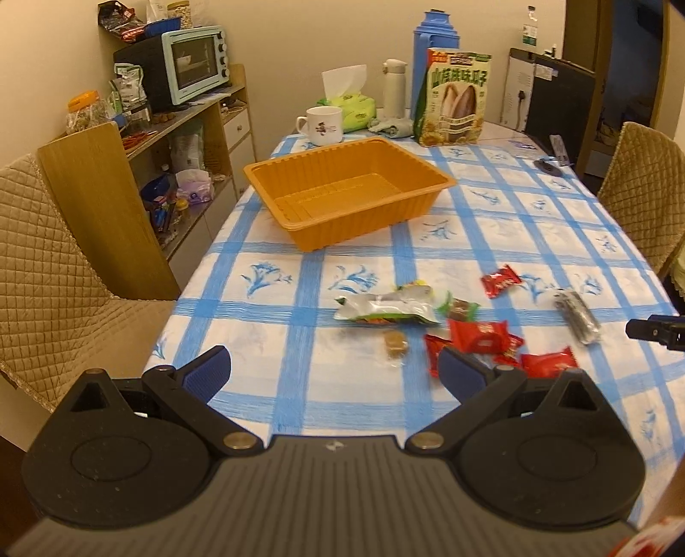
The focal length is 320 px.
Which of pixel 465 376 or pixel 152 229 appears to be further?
pixel 152 229

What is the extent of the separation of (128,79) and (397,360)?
1.237 m

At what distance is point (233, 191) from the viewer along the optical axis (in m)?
1.371

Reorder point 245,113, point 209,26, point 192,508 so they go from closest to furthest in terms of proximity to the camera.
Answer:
1. point 192,508
2. point 209,26
3. point 245,113

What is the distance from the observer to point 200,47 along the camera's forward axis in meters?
1.002

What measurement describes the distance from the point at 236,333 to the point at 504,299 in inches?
12.53

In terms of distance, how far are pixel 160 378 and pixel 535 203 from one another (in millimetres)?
652

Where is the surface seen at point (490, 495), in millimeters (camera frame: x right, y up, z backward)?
(27, -39, -40)

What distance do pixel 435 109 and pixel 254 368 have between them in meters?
0.659

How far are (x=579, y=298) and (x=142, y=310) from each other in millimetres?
974

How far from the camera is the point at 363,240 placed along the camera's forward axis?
44.3 centimetres

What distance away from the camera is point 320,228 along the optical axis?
0.396 m

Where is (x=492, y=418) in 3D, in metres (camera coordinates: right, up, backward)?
(0.040, -0.037, -0.067)

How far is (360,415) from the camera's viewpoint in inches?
10.31

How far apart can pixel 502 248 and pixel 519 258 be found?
3.0 cm

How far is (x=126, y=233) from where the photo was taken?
819 mm

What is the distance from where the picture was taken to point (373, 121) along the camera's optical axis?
2.601ft

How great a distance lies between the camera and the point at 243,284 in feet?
1.269

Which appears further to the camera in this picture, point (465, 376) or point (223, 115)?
point (223, 115)

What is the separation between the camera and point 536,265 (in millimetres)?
398

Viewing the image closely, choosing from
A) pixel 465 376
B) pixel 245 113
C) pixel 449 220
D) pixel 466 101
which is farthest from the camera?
pixel 245 113

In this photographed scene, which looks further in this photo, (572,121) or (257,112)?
(257,112)

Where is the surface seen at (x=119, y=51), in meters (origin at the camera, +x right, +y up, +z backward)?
(-0.815, 0.833, -0.783)
